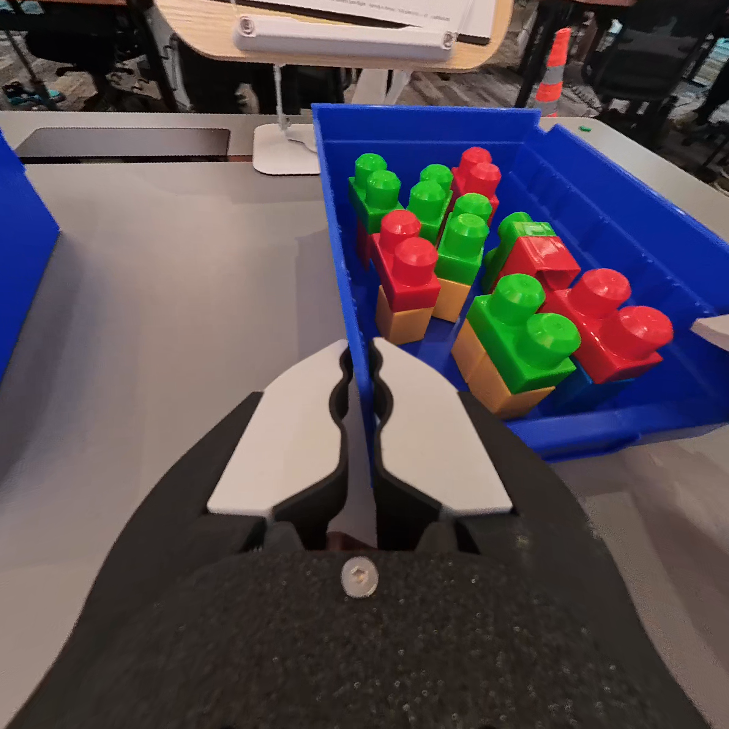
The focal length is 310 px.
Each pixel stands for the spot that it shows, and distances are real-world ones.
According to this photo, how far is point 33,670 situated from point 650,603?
11.31 inches

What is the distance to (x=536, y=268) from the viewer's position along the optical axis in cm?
20.3

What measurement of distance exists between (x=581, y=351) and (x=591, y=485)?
0.273 feet

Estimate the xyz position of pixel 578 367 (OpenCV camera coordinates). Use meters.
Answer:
(0.131, 0.002, 0.187)

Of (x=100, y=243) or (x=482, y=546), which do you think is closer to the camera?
(x=482, y=546)

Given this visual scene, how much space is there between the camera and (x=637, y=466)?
0.648 feet

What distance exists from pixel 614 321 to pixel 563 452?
0.258 feet

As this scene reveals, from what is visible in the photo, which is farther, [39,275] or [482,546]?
[39,275]

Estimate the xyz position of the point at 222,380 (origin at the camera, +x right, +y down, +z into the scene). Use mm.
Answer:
(-100, 11, 216)

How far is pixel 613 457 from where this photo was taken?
0.200 metres

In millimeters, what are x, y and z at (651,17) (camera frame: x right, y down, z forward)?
(1611, -1947, 1715)

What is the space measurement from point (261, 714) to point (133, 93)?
294.5 cm

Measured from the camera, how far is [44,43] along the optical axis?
1.651 metres

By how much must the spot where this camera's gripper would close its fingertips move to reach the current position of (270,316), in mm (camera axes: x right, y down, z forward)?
(-77, -31, 111)

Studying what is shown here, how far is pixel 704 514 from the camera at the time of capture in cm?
18.3

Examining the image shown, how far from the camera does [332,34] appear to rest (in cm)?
27.8

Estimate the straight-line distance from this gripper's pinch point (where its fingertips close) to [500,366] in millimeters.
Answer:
88

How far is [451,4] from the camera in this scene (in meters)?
0.302

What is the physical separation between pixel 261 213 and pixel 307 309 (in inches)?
6.26

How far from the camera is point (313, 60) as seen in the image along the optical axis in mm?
299

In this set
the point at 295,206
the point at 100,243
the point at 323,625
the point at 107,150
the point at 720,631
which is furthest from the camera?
the point at 107,150

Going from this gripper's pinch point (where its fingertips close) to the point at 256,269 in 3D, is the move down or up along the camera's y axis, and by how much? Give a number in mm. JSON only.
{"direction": "up", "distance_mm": 80}

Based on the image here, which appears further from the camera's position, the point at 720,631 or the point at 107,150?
the point at 107,150

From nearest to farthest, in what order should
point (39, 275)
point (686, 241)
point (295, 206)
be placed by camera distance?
point (686, 241) < point (39, 275) < point (295, 206)

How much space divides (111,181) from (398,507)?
1.600 ft

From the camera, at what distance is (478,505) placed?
6.4 centimetres

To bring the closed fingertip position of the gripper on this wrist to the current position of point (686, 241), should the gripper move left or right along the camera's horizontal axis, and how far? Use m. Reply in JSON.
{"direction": "right", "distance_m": 0.192}
